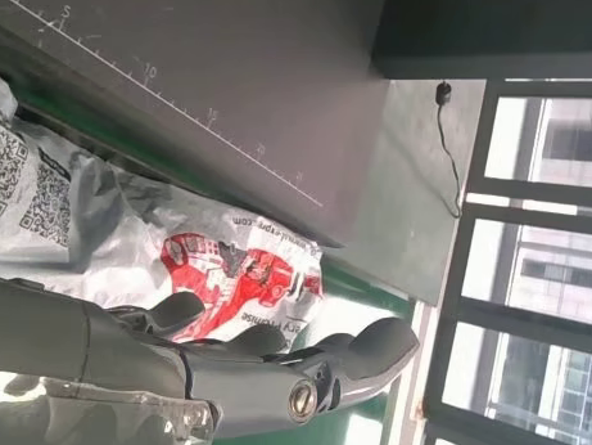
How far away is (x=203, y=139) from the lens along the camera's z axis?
31.8cm

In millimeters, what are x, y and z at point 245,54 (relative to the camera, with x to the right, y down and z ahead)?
(-31, -104, 336)

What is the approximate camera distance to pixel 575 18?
1.291ft

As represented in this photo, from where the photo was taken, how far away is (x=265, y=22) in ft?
1.136

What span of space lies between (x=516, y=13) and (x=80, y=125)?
1.072 feet

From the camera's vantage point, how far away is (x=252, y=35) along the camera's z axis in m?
0.339

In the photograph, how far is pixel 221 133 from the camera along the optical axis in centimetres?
32.9

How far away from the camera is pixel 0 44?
0.719 ft

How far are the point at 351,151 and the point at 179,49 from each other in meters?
0.206

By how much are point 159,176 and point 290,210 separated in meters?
0.107

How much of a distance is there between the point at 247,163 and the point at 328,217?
4.61 inches

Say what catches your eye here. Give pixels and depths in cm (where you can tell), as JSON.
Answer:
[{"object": "plate", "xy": [235, 37], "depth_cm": 32.6}, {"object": "package", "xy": [68, 216]}]

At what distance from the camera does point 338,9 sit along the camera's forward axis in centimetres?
41.6

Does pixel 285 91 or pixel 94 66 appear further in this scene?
pixel 285 91

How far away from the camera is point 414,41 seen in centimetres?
45.3

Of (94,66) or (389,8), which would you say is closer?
(94,66)

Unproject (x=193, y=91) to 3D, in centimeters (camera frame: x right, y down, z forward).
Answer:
(-5.8, -7.3, 30.5)
